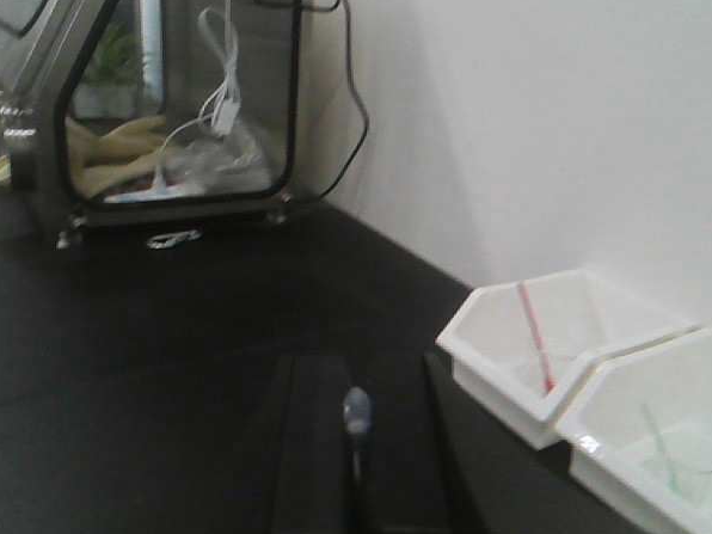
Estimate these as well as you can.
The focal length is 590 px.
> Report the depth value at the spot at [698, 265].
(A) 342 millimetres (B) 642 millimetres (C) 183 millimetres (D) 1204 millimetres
B
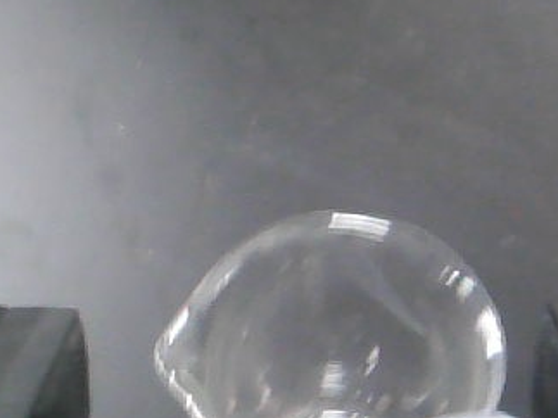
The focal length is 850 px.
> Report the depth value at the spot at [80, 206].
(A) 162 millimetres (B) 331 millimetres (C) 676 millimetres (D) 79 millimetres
B
